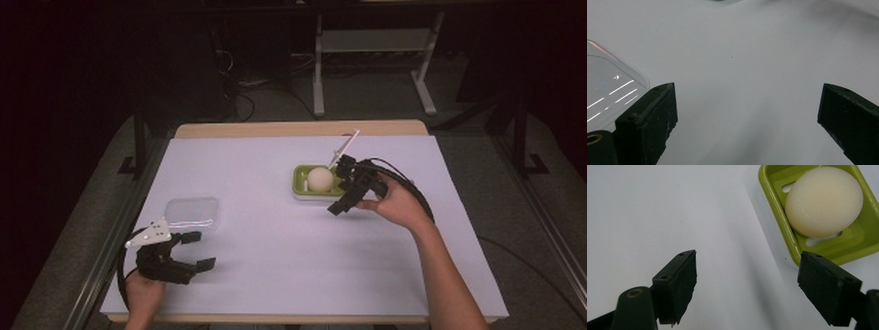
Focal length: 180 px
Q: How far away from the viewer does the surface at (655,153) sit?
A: 75 mm.
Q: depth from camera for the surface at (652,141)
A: Estimated at 72 mm.
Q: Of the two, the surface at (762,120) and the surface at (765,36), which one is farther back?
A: Looks like the surface at (765,36).
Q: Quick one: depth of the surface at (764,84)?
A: 207 mm from the camera.
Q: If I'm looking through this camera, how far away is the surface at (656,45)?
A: Its depth is about 212 mm.
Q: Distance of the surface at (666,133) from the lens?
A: 86 mm from the camera.
